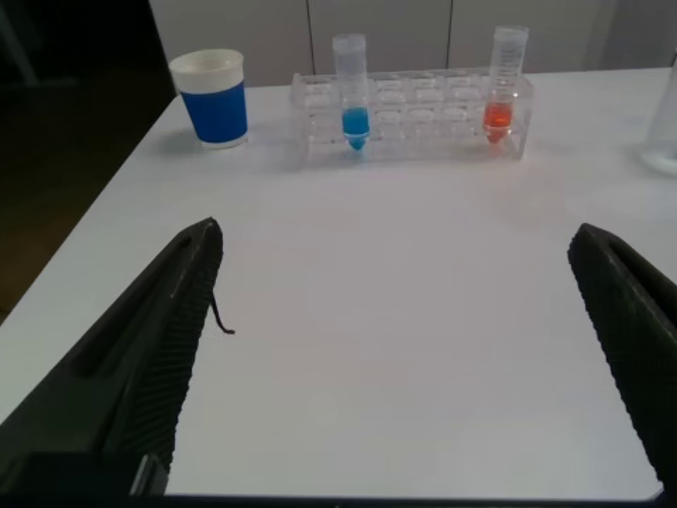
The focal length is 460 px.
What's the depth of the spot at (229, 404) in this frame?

~28.1 cm

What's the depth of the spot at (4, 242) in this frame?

~176.6 cm

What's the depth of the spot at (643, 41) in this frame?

~116.2 cm

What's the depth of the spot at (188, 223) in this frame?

~42.2 cm

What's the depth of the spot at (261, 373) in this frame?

~29.5 cm

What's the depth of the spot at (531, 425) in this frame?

~25.5 cm

